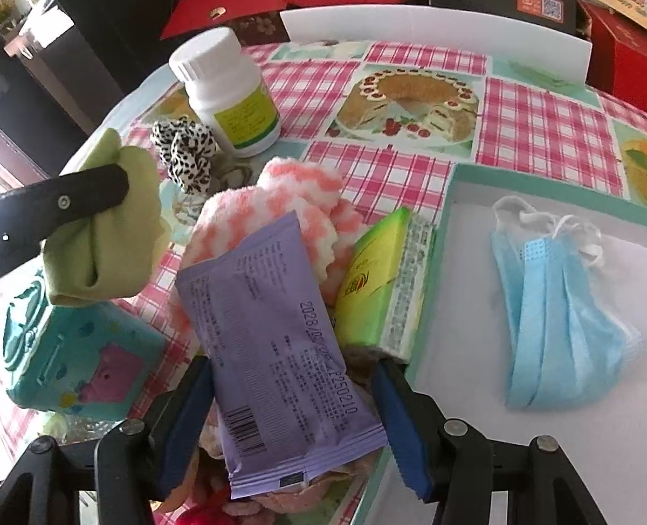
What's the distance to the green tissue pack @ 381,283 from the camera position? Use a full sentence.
The camera sees the green tissue pack @ 381,283 at a depth of 12.4 centimeters.
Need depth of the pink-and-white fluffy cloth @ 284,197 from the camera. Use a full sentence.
The photo places the pink-and-white fluffy cloth @ 284,197 at a depth of 15.6 centimeters.
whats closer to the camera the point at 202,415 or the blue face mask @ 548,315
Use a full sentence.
Of the blue face mask @ 548,315 and the point at 202,415, the one nearer the lens is the point at 202,415.
